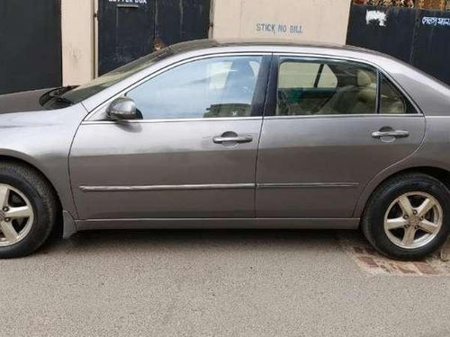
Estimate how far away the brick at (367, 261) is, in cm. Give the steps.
Endpoints: (361, 256), (377, 267)
Real span ≈ 15.0 cm
Span in the image = √((377 - 361)² + (267 - 256)²) = 19 px
Focal length ≈ 580 px
Distance from the camera = focal length × real span / span in the image = 580 × 15.0 / 19 = 457.9 cm
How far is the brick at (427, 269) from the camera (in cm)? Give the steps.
Endpoints: (414, 263), (438, 273)
Real span ≈ 19.4 cm
Span in the image = √((438 - 414)² + (273 - 263)²) = 26 px
Distance from the camera = focal length × real span / span in the image = 580 × 19.4 / 26 = 432.8 cm
